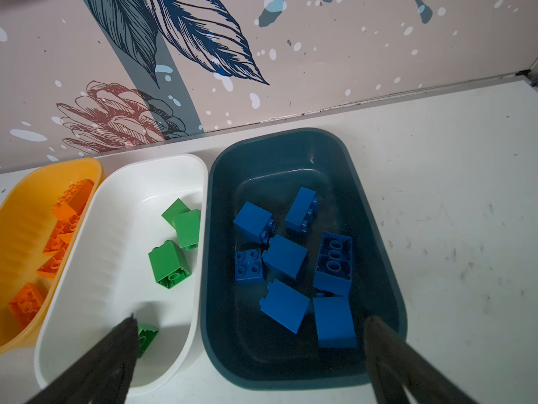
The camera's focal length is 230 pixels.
Is one of the blue bricks under 20 mm wide? Return a boolean.
false
Which way, up or down in the image, would the blue tub at <278, 154> have to slide to end up at the blue bricks?
down
